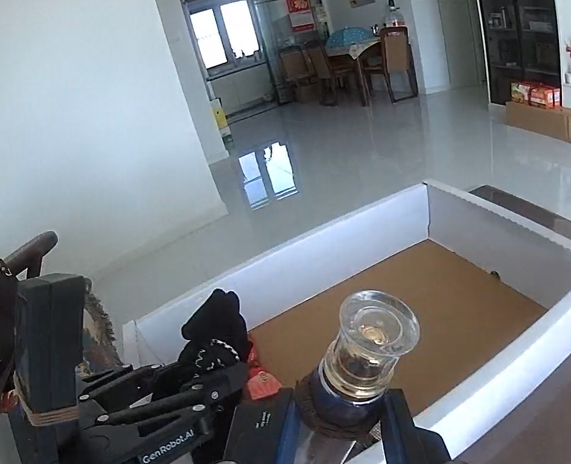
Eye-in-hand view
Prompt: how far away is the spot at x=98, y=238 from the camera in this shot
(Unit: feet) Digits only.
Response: 7

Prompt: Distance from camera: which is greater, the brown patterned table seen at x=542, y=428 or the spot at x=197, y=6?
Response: spot at x=197, y=6

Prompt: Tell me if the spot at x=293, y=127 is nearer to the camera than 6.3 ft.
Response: No

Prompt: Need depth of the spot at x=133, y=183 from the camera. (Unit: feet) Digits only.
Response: 7

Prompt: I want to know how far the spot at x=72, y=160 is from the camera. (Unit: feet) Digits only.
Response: 6

